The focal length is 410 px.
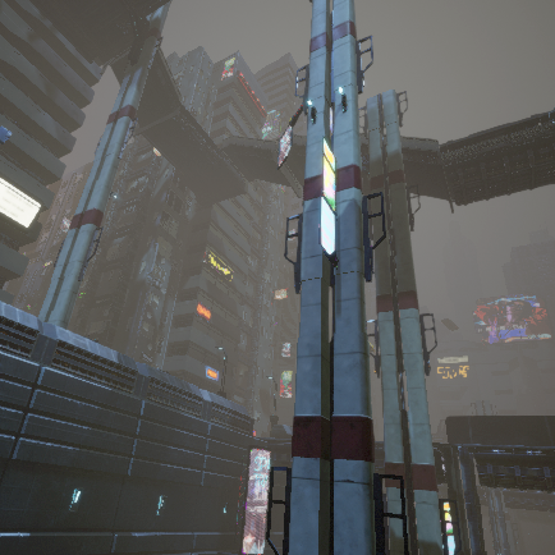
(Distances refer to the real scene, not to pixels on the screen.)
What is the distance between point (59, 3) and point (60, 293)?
83.4ft

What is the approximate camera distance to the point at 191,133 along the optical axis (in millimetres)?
38775

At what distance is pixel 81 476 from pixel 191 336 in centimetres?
2330

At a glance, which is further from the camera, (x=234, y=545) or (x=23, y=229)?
(x=23, y=229)

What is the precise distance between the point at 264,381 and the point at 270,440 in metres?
26.0

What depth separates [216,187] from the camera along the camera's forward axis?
45.2 meters

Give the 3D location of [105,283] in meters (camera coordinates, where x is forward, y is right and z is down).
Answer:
(40.44, -17.72, 0.62)

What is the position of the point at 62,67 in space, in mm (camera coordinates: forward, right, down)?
(33818, -18543, -18012)

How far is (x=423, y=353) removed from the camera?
22.2 meters

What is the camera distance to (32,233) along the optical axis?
2868 centimetres

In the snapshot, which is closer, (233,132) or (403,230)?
(403,230)

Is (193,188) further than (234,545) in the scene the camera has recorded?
Yes

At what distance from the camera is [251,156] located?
39.3 meters

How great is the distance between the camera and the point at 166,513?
20969mm

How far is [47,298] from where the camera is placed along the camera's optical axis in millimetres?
21398

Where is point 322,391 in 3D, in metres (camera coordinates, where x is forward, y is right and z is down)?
(12.09, 1.28, 3.36)

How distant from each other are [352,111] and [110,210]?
34397 mm

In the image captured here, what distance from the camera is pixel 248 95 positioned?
203 feet

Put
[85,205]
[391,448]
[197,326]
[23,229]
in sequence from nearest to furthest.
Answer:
[391,448] < [85,205] < [23,229] < [197,326]

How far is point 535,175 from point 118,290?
108ft

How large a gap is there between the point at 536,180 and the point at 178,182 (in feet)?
108

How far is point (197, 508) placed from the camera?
2316cm

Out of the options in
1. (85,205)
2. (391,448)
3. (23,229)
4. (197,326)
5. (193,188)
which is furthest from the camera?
(193,188)
